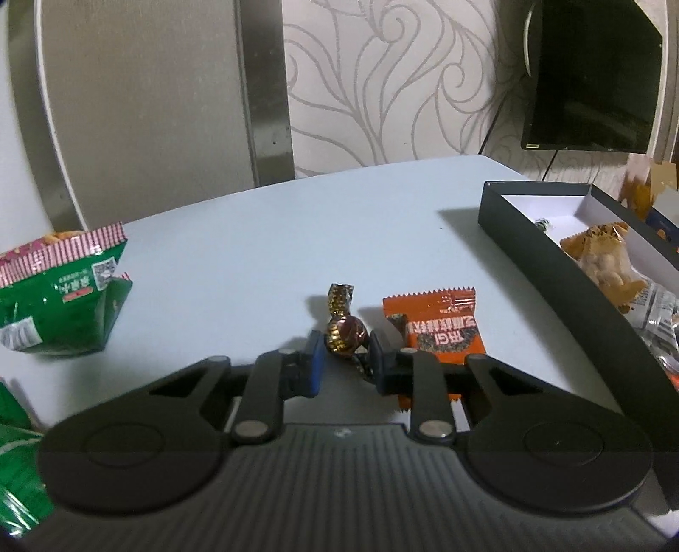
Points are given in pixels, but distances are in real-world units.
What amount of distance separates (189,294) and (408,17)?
497 mm

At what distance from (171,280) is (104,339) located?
0.249ft

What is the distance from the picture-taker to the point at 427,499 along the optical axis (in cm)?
3.9

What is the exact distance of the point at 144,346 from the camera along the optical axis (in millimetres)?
166

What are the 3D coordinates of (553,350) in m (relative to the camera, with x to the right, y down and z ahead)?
(0.129, 0.056, 0.156)

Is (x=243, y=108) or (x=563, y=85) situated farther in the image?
(x=563, y=85)

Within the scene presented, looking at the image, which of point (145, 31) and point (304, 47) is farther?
point (304, 47)

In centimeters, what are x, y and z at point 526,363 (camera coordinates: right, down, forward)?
(10.5, 6.0, 15.2)

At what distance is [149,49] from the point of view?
26.0 cm

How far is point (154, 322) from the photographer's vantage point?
18.2cm

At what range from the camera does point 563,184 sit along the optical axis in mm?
264

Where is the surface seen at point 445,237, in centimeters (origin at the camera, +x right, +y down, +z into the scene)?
(8.7, -1.9, 25.6)

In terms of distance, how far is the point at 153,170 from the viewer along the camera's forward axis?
35.1 cm

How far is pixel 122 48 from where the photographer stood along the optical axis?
242 millimetres

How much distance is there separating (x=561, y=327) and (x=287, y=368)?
0.589 feet

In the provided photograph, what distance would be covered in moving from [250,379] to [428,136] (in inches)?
21.49

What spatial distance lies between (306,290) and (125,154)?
32.7cm

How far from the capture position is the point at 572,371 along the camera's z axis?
0.464 ft

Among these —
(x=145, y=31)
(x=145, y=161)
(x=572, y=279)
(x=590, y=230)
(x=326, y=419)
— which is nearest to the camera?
(x=326, y=419)

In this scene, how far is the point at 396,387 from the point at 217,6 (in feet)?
1.372

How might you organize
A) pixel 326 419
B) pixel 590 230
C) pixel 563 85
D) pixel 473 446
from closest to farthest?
pixel 473 446 < pixel 326 419 < pixel 590 230 < pixel 563 85

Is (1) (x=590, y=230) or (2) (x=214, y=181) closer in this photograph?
(1) (x=590, y=230)

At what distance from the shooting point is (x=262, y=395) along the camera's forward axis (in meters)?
0.074
